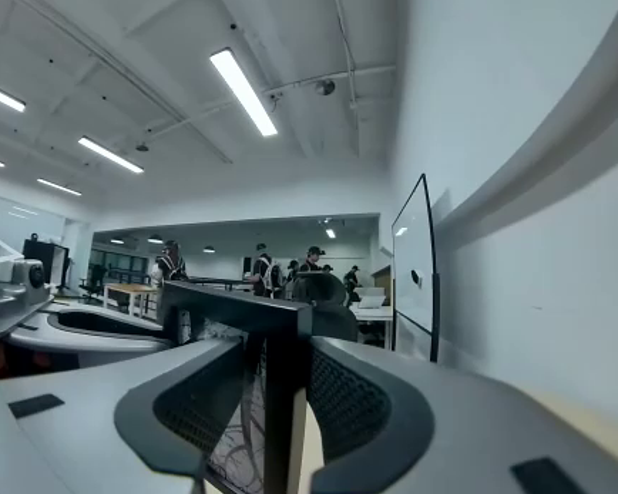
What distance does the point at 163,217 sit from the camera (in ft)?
12.868

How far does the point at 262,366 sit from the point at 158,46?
9.581ft

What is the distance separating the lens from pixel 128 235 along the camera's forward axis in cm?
432.5

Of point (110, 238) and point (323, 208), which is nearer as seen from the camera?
point (323, 208)

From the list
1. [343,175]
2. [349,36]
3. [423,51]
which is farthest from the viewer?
[343,175]

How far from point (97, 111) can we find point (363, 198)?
4510mm

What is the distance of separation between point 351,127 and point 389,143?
58.5cm

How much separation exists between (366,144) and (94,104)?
4.264 m

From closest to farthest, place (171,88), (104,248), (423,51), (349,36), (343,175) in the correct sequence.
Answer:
(423,51) < (349,36) < (171,88) < (343,175) < (104,248)

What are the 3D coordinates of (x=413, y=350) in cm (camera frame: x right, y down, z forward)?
(123.0, 121.0, 231.8)

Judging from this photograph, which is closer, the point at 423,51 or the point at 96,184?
the point at 423,51

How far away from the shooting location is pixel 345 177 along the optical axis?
10.813 ft

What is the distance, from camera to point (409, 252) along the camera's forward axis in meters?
1.592

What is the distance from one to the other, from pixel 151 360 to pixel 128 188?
250.42 inches

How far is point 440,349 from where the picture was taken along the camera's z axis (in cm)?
155.7

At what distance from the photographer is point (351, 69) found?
1.639 metres

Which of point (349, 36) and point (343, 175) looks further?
point (343, 175)

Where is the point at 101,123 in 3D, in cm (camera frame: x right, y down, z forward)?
(-344.9, -206.2, 226.7)

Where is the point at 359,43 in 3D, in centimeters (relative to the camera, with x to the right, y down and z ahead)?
(51.2, -177.8, 143.3)

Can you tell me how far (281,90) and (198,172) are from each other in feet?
9.305

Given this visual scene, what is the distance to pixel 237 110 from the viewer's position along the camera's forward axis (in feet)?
8.042

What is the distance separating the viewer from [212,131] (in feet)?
9.381

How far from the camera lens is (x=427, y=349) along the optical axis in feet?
6.114
